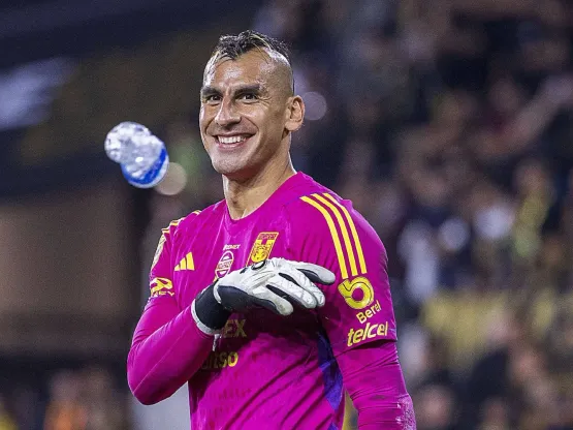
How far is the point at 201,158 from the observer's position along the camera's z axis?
2576cm

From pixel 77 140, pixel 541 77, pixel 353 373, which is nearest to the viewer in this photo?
pixel 353 373

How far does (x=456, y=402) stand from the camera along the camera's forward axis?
1923cm

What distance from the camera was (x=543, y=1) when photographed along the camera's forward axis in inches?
1021

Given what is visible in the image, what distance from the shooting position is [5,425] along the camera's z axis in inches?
964

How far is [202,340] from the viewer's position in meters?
6.57

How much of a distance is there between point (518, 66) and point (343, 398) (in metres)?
18.2

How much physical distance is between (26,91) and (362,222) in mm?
11794

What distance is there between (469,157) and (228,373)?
53.2 ft

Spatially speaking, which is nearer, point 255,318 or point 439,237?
point 255,318

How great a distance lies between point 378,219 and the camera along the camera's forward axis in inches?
895

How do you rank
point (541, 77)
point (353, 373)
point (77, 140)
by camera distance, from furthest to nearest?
point (541, 77) > point (77, 140) > point (353, 373)

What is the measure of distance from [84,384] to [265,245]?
18366 mm

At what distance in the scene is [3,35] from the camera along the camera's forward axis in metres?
18.2

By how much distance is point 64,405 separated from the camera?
80.1 ft

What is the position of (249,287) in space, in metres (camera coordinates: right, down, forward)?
(-0.09, 0.18, 6.14)

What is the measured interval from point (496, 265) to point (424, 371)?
1.24 meters

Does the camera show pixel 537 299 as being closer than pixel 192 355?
No

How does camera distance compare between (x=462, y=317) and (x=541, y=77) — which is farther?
(x=541, y=77)

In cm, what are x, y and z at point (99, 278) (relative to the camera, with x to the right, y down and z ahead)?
(-270, 92, 3539)

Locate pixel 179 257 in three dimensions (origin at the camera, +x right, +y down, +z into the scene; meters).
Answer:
(-0.32, 0.13, 7.34)

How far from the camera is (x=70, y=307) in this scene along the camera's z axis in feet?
116

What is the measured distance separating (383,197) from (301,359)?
16.6m
